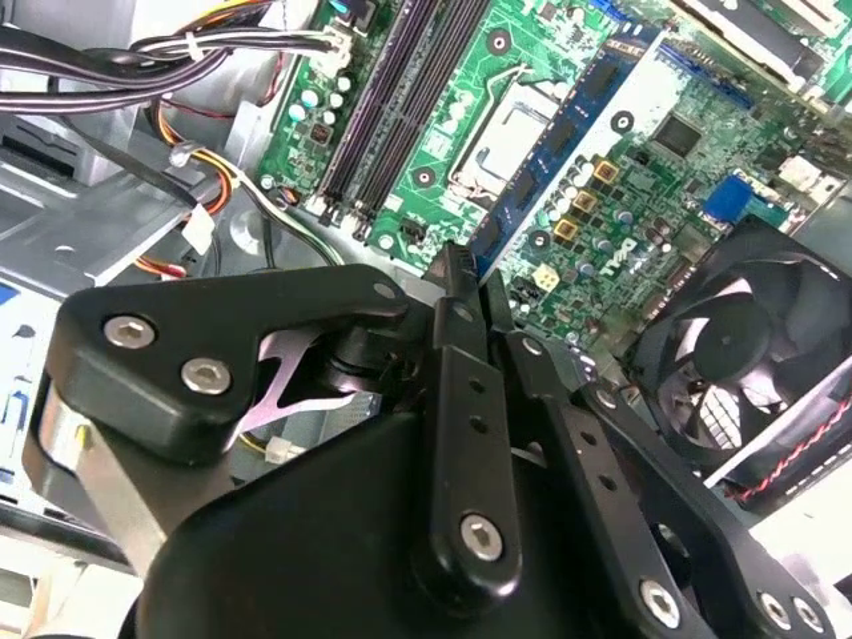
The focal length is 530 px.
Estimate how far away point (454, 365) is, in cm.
9.5
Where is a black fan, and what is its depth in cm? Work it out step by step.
Position in the image: (750, 336)
Edges: (659, 423), (820, 262)
Size in pixels = √((820 − 659)² + (423 − 262)²) = 228 px
True size ≈ 9.3 cm
Depth = focal length × true size ÷ size in pixels = 530 × 9.3 ÷ 228 = 21.6 cm
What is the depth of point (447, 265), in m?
0.147
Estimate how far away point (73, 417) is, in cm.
7.2
